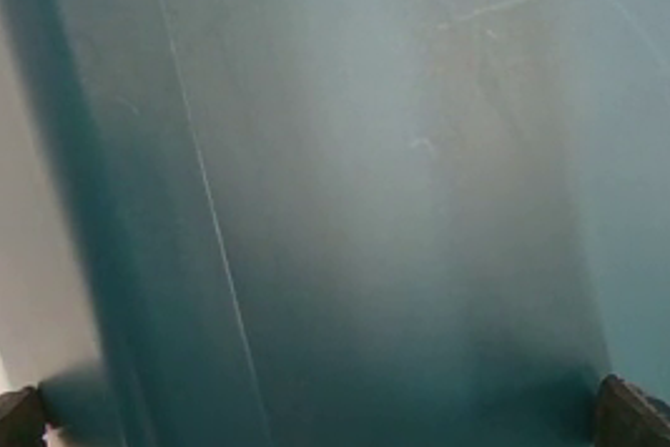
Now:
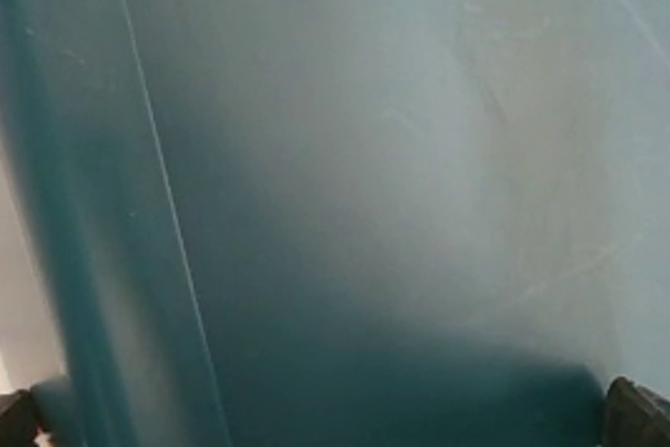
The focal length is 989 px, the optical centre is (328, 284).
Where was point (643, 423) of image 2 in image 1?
on the gripper
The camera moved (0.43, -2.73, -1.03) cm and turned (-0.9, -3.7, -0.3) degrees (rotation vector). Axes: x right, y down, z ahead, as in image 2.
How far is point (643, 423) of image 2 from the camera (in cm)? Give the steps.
In image 1: it moves with the camera, so can't triangulate
Depth by eye ≈ 12.8 cm
